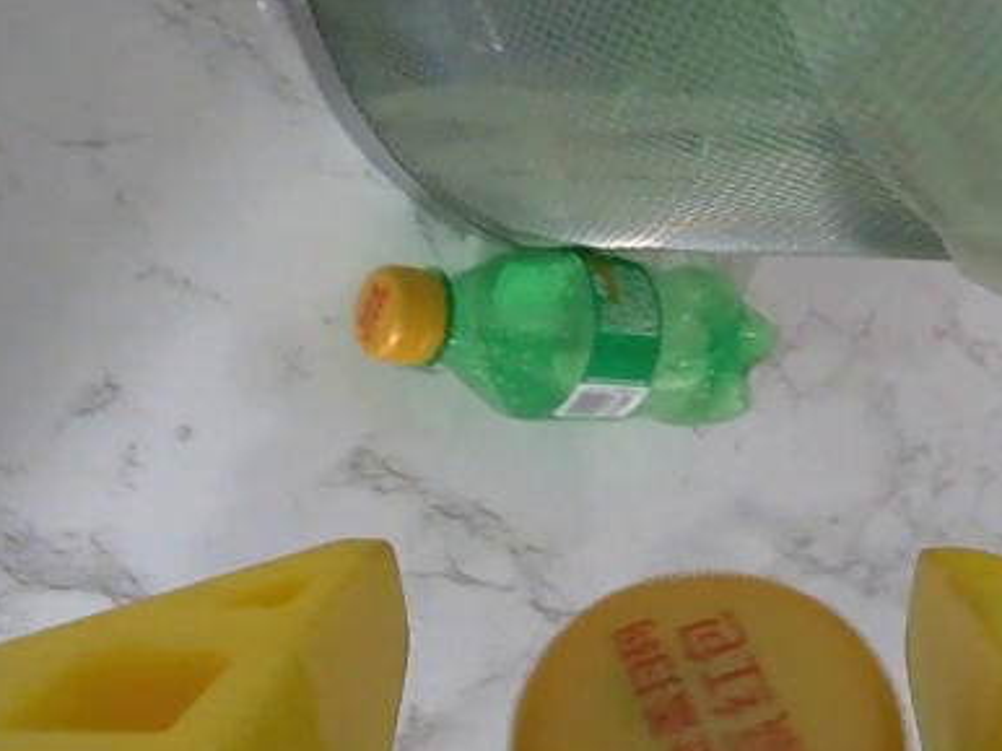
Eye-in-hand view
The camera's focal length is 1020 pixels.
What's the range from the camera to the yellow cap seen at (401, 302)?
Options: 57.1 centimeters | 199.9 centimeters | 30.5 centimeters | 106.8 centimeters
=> 30.5 centimeters
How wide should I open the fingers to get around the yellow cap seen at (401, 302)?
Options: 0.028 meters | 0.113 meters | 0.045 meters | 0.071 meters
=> 0.028 meters
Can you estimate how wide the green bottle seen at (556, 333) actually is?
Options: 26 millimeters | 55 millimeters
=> 55 millimeters
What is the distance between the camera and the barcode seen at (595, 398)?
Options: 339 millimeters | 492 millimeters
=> 339 millimeters
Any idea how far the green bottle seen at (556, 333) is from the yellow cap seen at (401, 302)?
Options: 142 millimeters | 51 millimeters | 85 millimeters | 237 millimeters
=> 51 millimeters
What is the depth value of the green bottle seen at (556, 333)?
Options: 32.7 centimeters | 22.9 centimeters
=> 32.7 centimeters
